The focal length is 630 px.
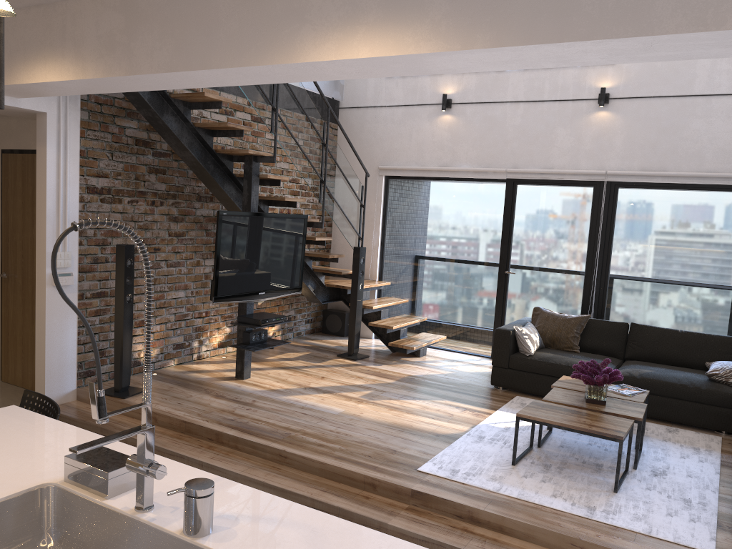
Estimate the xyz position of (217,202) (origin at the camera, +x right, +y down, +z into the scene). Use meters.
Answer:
(-1.48, -0.82, 6.34)

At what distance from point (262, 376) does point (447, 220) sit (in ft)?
9.68

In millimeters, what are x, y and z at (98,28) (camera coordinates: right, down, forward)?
(-1478, -1409, 3499)

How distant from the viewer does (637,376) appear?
535cm

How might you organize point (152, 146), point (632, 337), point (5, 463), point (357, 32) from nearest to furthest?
point (5, 463)
point (357, 32)
point (152, 146)
point (632, 337)

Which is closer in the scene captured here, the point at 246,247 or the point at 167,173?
the point at 246,247

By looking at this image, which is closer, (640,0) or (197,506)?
(197,506)

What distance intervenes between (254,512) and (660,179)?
5.71 meters

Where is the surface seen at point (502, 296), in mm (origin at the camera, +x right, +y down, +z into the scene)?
(1547, 136, 7162)

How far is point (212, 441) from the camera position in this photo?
445 centimetres

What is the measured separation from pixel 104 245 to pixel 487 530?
3740 mm

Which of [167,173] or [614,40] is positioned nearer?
[614,40]

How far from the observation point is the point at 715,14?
2033mm

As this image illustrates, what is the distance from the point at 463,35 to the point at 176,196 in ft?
13.2

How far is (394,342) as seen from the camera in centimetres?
695

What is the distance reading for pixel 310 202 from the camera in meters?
7.71

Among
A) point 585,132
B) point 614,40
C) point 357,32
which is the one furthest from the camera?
point 585,132

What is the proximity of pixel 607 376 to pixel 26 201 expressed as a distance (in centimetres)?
496

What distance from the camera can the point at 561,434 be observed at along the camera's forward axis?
4.78 meters

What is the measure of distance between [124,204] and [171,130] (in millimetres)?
813

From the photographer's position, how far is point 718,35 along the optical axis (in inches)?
81.7

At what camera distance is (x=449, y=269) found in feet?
24.6

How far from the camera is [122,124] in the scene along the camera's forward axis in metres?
5.27
